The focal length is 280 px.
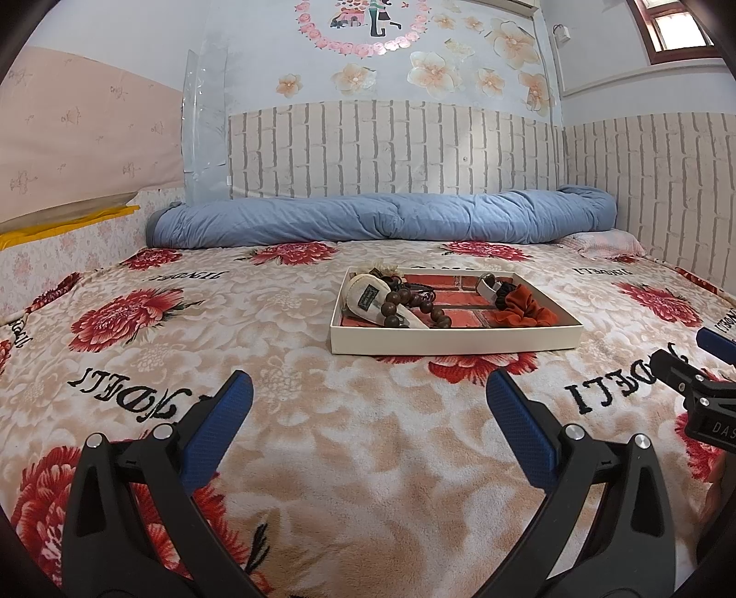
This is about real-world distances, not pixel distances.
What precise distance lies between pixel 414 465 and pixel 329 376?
13.2 centimetres

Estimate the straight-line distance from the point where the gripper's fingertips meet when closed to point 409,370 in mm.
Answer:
172

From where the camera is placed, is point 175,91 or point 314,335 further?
point 175,91

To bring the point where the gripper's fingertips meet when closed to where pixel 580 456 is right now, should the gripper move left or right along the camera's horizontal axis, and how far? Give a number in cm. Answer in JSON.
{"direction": "right", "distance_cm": 5.3}

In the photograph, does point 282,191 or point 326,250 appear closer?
point 326,250

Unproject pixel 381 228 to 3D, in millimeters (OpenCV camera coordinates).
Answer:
(44, -214, 928)

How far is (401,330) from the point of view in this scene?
0.30 meters

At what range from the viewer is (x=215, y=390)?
24.1cm

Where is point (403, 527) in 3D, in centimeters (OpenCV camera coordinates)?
(2.1, 13.9, 12.4)

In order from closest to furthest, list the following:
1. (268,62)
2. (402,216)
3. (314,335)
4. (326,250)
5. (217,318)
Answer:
(314,335) → (217,318) → (326,250) → (402,216) → (268,62)

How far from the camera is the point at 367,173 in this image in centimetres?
127.3

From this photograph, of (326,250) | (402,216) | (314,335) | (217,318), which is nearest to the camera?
(314,335)

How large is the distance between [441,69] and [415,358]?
146.0 cm

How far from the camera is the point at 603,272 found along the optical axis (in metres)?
0.62

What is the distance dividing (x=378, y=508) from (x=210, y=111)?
166.1cm

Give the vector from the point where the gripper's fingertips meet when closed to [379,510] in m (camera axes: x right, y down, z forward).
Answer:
(0.007, 0.100, 0.008)

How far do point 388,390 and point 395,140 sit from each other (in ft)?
4.15

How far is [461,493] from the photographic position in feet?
0.48

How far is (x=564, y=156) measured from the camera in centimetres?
121.5

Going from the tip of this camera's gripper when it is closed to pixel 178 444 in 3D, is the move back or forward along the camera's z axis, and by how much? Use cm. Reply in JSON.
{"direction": "back", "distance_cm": 7.4}

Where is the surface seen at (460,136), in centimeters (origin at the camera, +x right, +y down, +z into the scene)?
(45.8, -77.7, 120.7)

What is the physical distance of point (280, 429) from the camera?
0.676 ft

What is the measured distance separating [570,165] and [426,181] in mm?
880

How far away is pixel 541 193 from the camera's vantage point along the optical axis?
0.98m

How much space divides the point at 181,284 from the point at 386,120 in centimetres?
114.8

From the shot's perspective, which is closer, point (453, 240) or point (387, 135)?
point (453, 240)

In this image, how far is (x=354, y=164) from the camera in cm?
125.5
